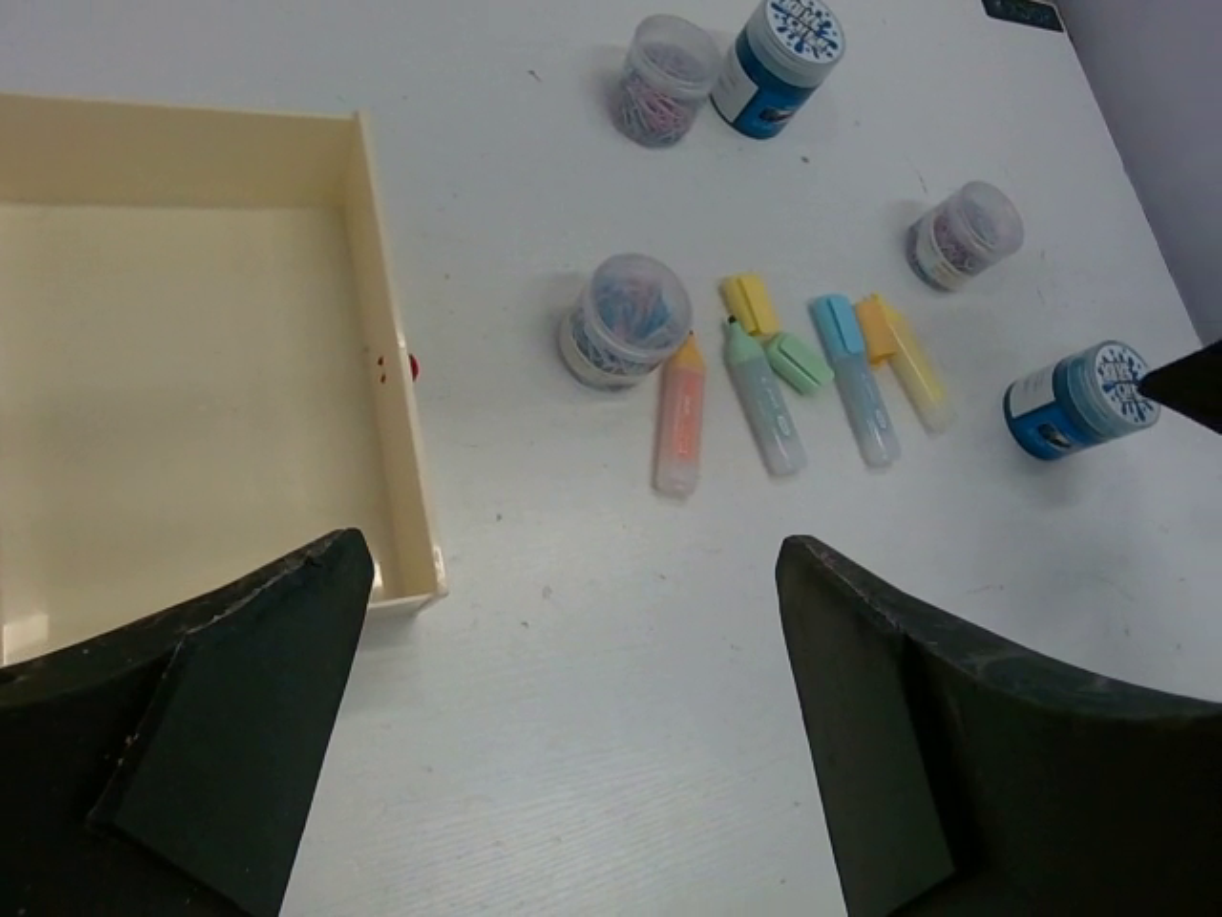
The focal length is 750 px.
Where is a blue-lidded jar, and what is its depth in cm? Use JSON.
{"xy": [1083, 402], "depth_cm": 48.9}
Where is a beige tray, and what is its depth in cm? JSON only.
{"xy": [210, 402], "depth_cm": 35.0}
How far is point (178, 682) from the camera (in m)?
0.09
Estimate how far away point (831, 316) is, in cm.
49.2
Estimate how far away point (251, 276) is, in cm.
37.4
